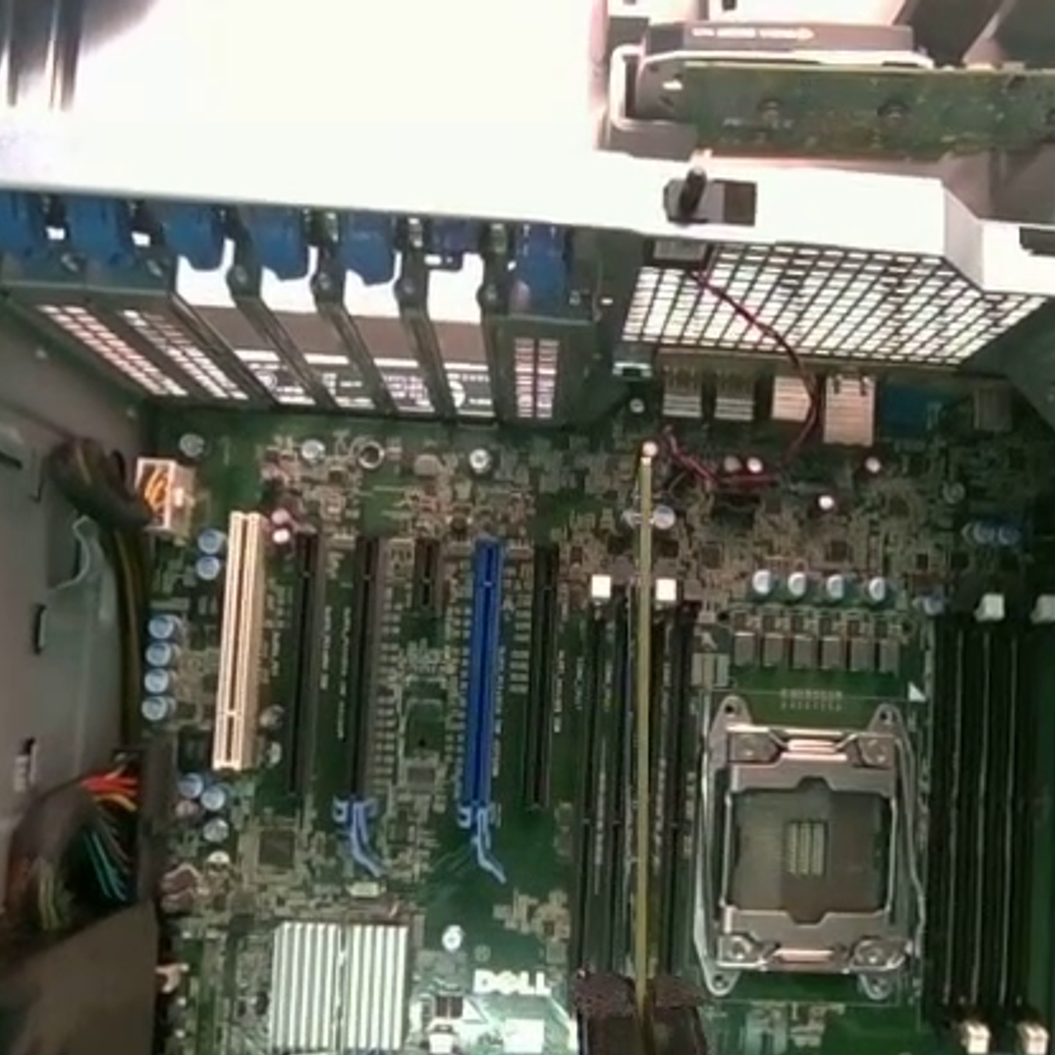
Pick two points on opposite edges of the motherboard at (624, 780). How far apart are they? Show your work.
Physical size ≈ 30.1 cm
Edges: (177, 795), (1040, 767)
Size in the image = √((1040 − 177)² + (795 − 767)²) = 863 px
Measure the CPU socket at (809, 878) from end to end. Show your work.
Physical size ≈ 8.3 cm
Edges: (806, 972), (814, 731)
Size in the image = √((814 − 806)² + (972 − 731)²) = 241 px
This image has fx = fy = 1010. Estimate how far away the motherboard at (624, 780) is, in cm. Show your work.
Distance from the camera = focal length × physical size ÷ size in the image = 1010 × 30.1 ÷ 863 = 35.2 cm
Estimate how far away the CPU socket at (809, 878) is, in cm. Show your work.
Distance from the camera = focal length × physical size ÷ size in the image = 1010 × 8.3 ÷ 241 = 34.8 cm
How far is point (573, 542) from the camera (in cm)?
35.5
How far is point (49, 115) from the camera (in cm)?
20.0
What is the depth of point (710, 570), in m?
0.357
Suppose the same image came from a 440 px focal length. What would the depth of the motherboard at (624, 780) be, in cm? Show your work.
Distance from the camera = focal length × physical size ÷ size in the image = 440 × 30.1 ÷ 863 = 15.3 cm
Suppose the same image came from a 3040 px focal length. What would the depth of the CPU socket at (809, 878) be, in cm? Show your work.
Distance from the camera = focal length × physical size ÷ size in the image = 3040 × 8.3 ÷ 241 = 104.7 cm
